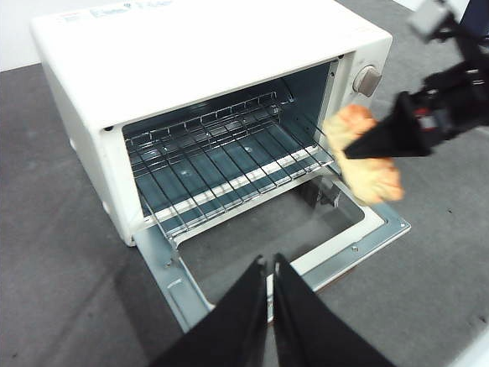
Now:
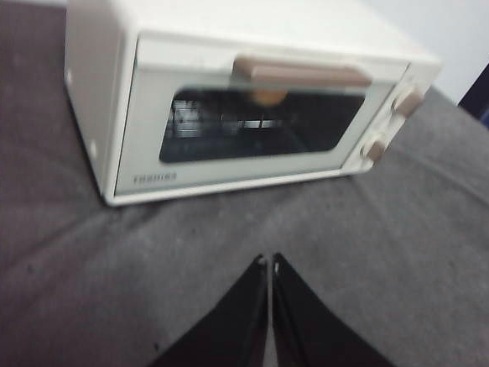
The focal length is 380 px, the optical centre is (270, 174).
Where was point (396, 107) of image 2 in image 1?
[357, 87]
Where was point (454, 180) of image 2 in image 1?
hidden
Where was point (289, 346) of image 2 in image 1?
on the gripper
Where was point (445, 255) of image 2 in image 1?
[443, 203]
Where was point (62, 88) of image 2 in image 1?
[73, 148]
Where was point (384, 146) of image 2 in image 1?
hidden
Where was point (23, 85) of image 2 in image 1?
[41, 156]
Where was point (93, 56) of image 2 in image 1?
[82, 138]
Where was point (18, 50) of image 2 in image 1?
[28, 124]
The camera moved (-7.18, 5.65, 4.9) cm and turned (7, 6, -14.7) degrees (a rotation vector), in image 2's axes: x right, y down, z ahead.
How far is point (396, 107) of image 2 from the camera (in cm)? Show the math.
Match in image 1: (357, 87)
Lens distortion: small
Corrected for the turn = (357, 87) rotated by (-7, -6, 14.7) degrees = (328, 154)
Parallax in x = 328 - 396 = -68 px
Pixels from centre = 328 - 270 = 58 px
Depth = (focal length × move right - pixels from centre × move ahead) / parallax = (380 × (-7.18) - 58 × 4.9) / (-68) = (-2728.4 - 284.2) / (-68) = -3012.6 / (-68) = 44.3 cm
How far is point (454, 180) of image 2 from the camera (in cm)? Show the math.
Match in image 1: hidden, so can't triangulate
Depth ≈ 68.7 cm
